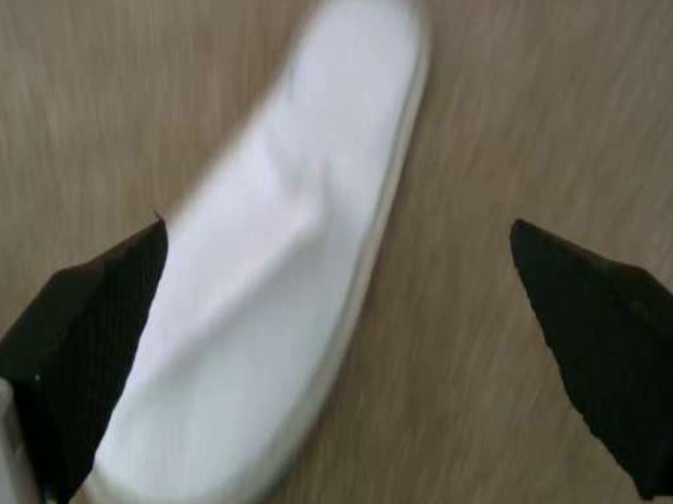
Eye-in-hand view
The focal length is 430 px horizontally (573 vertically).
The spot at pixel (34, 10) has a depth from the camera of 30.0 centimetres.
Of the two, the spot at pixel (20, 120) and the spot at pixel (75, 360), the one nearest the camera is the spot at pixel (75, 360).
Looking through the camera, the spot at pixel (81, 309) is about 7.8 centimetres away.
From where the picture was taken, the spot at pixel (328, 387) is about 19.4 centimetres away.
